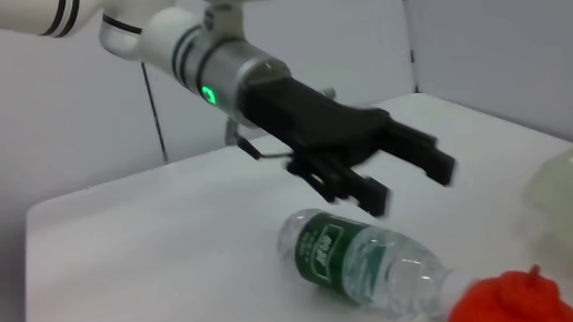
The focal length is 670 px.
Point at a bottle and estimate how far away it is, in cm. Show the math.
Position in the image: (371, 259)
Endpoints: (354, 304), (376, 227)
Apparent size = sqrt((376 - 354)**2 + (304 - 227)**2) = 80 px
Actual size ~ 6.1 cm
Distance = focal length * actual size / apparent size = 670 * 6.1 / 80 = 51.1 cm
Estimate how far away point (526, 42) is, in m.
0.805
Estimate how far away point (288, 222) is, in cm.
56.3
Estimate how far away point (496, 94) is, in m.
0.884
